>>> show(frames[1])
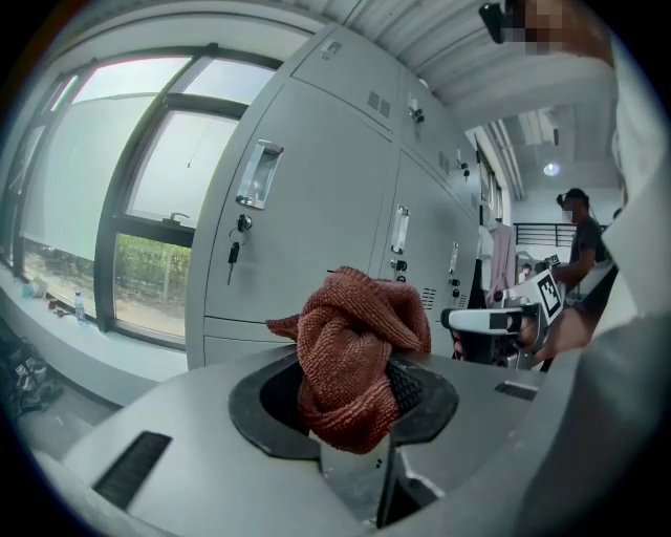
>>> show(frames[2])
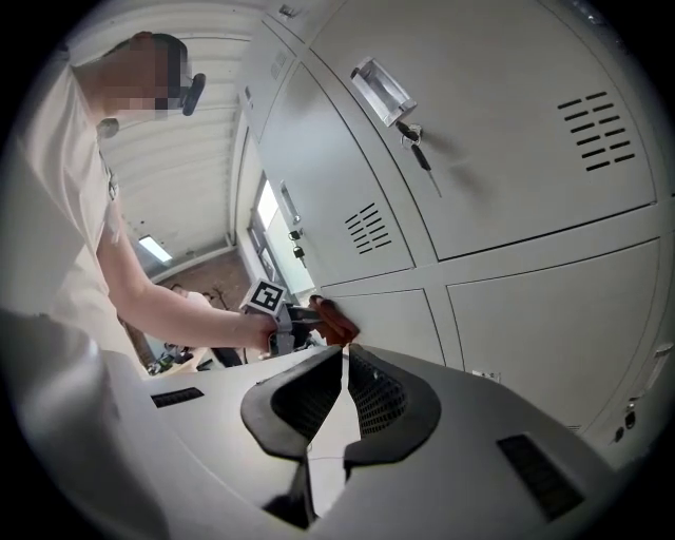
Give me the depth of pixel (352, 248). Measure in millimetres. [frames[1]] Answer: 285mm.
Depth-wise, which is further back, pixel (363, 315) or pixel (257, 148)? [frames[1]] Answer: Pixel (257, 148).
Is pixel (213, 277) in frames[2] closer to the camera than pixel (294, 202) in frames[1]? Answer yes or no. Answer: No.
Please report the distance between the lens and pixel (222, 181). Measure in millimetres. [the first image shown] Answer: 177mm.
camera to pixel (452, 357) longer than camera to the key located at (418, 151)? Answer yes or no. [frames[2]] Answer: Yes.
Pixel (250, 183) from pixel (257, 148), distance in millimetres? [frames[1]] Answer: 60mm.
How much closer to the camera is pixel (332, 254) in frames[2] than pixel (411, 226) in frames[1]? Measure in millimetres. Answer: 56mm.
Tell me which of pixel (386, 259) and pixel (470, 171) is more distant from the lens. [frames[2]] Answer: Pixel (386, 259).
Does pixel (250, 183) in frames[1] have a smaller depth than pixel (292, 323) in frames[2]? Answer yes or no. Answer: Yes.
